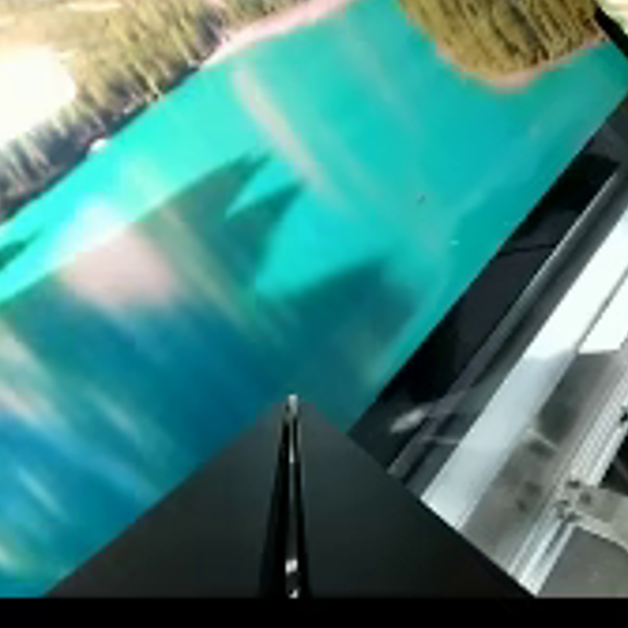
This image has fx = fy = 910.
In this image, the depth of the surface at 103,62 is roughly 0.597 metres.
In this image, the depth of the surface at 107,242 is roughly 0.575 metres.
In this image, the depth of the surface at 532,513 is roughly 0.718 metres.
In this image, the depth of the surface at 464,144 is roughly 0.783 metres.
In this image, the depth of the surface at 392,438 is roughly 0.676 metres.
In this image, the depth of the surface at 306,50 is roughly 0.700 metres.
